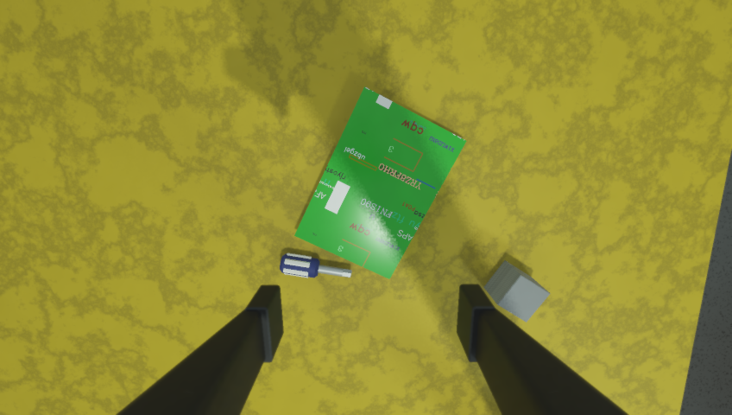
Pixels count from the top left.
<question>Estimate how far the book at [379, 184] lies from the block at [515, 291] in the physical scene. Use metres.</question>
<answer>~0.186 m</answer>
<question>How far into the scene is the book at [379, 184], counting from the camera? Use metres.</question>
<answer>The depth is 0.348 m.</answer>
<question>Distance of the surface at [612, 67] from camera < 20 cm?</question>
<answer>No</answer>
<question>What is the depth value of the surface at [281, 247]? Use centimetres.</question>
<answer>I'd say 37.8 cm.</answer>
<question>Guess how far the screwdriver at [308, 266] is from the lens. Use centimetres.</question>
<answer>I'd say 36.0 cm.</answer>
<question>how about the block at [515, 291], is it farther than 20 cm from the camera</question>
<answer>Yes</answer>
